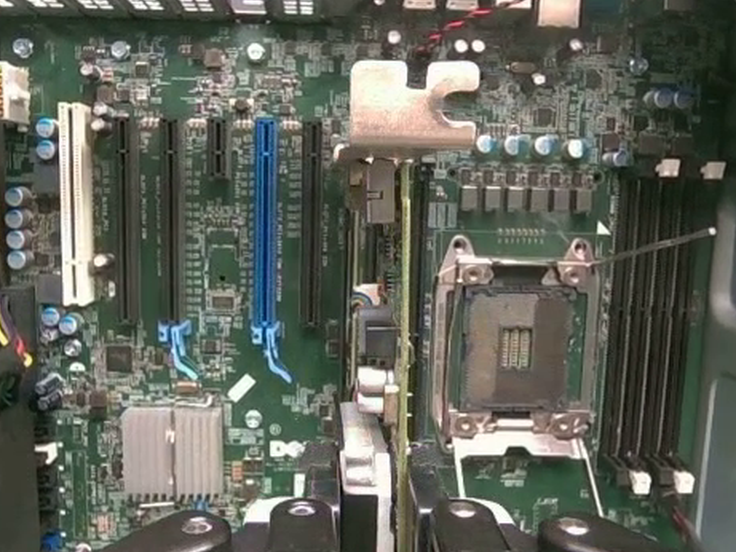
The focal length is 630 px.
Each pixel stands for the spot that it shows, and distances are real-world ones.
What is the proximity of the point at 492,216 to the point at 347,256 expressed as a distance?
0.068 metres

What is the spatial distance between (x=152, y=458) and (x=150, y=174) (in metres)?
0.128

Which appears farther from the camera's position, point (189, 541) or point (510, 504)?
point (510, 504)

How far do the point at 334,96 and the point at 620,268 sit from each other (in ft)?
0.497

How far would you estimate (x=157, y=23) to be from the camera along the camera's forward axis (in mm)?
264

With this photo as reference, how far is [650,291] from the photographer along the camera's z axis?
0.298 metres

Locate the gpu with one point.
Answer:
[382, 343]

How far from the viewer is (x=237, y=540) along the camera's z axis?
10.4 cm

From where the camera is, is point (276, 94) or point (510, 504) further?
point (510, 504)

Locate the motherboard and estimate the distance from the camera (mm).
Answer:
[206, 295], 280 mm

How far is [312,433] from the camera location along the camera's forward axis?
29.2 cm

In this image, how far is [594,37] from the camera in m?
0.283

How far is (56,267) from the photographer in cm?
27.2

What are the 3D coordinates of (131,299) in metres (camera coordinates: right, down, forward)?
(-0.105, 0.010, 0.274)

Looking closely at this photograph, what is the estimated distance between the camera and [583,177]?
0.950 ft

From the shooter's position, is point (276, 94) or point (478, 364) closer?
point (276, 94)

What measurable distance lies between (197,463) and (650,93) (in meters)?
0.265

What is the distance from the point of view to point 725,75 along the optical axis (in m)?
0.290

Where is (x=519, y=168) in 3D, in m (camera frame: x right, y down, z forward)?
(0.068, -0.048, 0.286)

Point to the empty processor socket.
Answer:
(513, 343)
